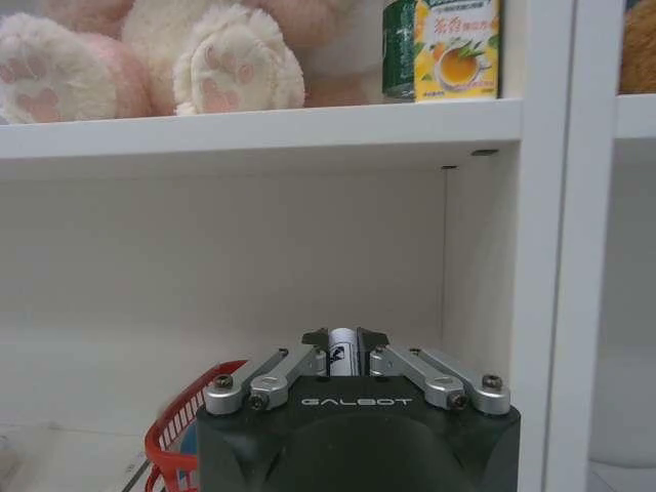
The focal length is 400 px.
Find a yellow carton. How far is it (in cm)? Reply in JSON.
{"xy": [456, 31], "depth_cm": 20.2}
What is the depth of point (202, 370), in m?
0.49
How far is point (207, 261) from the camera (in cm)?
46.5
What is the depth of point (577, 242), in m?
0.18
